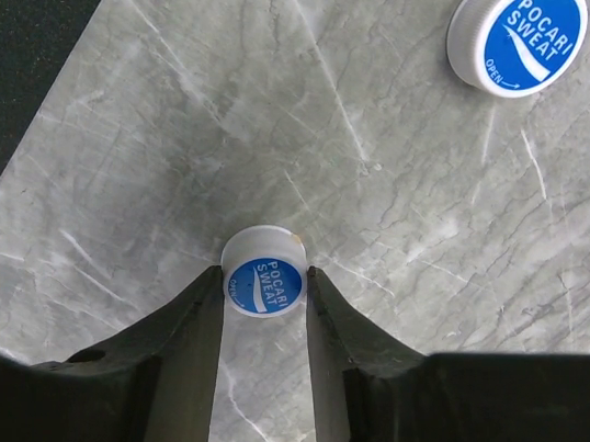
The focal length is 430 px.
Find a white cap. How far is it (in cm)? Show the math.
Position in the image: (518, 27)
Endpoints: (455, 11), (577, 52)
Apparent size = √((577 - 455)² + (52 - 11)²) = 129 px
Actual size ≈ 3.2 cm
Distance = focal length · actual size / apparent size = 430 · 3.2 / 129 = 10.7 cm
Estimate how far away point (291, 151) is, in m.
0.135
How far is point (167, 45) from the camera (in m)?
0.115
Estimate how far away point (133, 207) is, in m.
0.141
